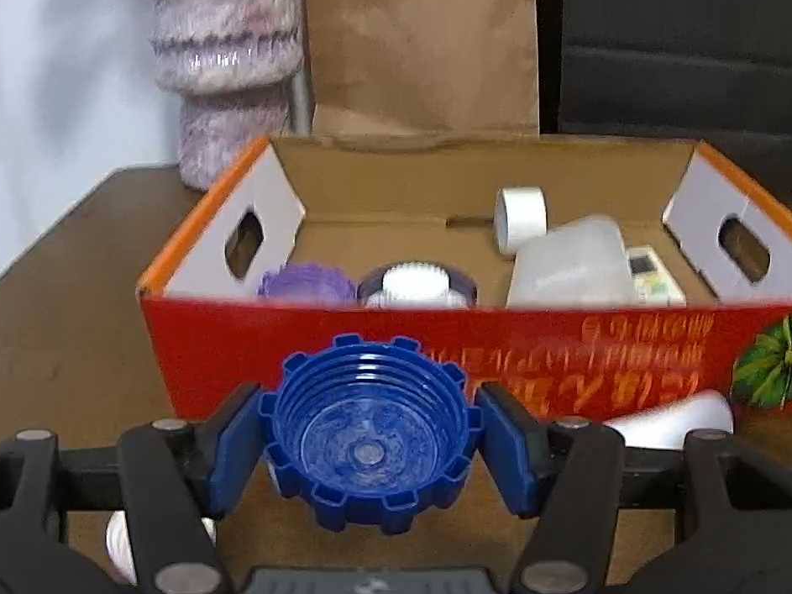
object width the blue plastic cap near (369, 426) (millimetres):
47
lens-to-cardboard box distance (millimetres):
472
